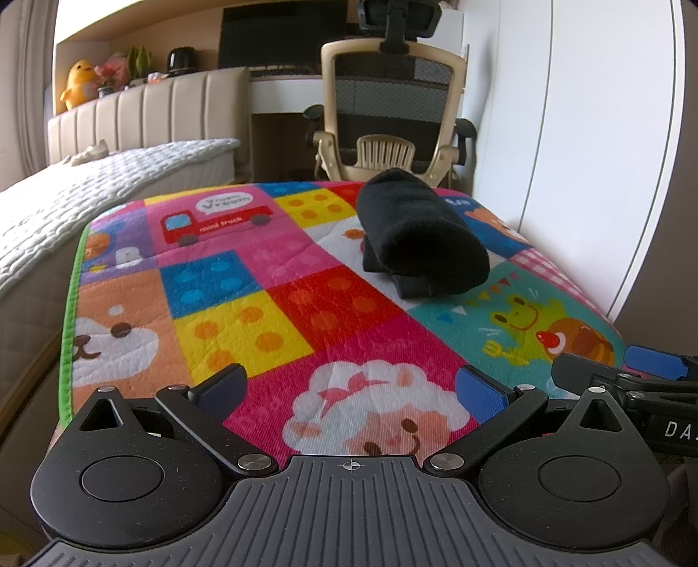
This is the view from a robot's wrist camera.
distance the surface at (130, 72) to the black garment located at (421, 238):
209.1 cm.
distance the surface at (421, 53) to the surface at (443, 394):
96.9 cm.
distance the surface at (597, 90) to the surface at (486, 397):
56.2 cm.
distance the surface at (365, 152) to the surface at (451, 343):
92.6 cm.
the black garment located at (421, 238) distance from viewpoint:
29.5 cm.
the surface at (597, 90) observed depth:
34.6 cm.
range to the surface at (421, 53):
77.9 cm.
